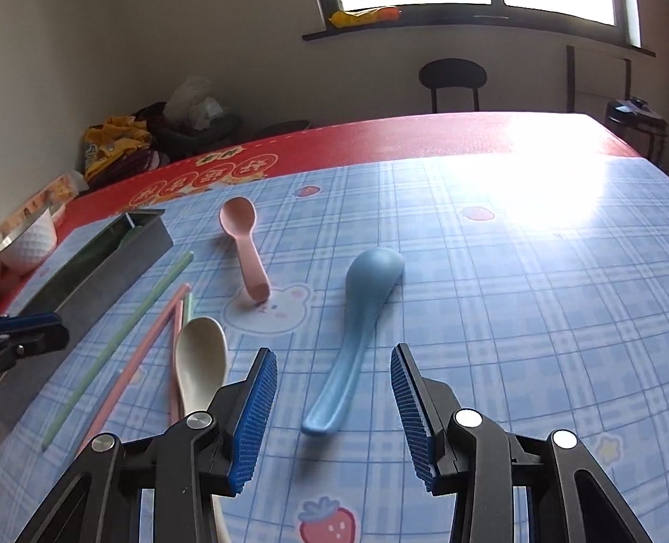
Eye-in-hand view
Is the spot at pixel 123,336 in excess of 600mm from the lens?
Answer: no
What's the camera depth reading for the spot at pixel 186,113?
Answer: 1012mm
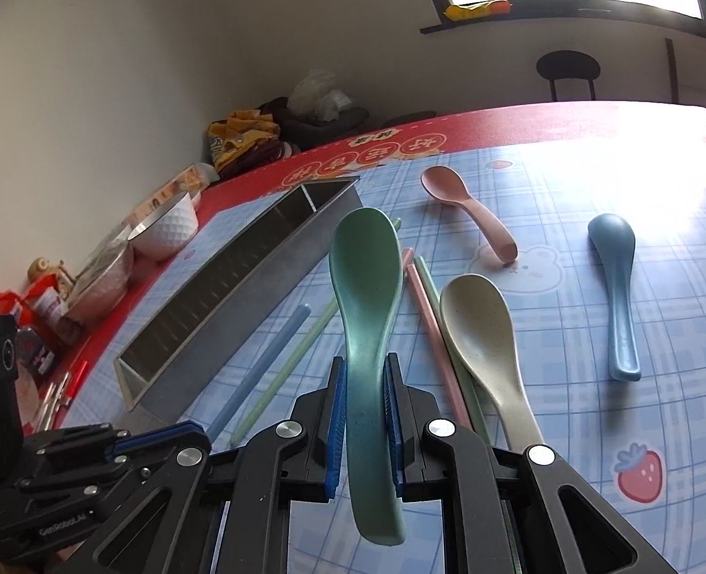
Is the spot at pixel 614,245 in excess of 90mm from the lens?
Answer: yes
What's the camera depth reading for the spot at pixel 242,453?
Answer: 70mm
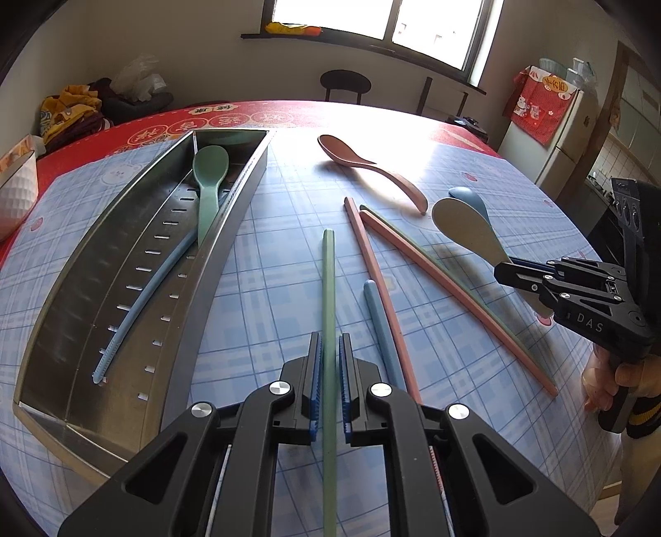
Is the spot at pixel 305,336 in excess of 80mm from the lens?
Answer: yes
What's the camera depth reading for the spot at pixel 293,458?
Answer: 93mm
